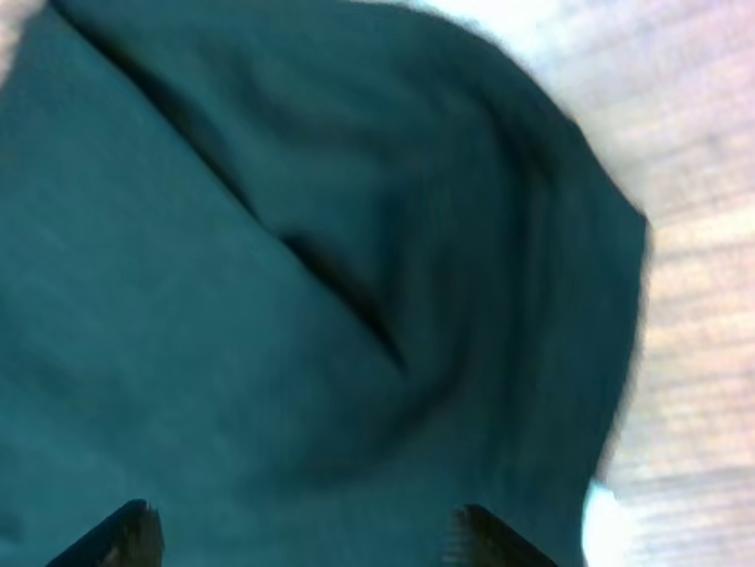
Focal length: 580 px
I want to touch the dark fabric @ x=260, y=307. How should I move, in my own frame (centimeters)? 1.3 cm to the left, 0.0 cm up, 9.3 cm forward
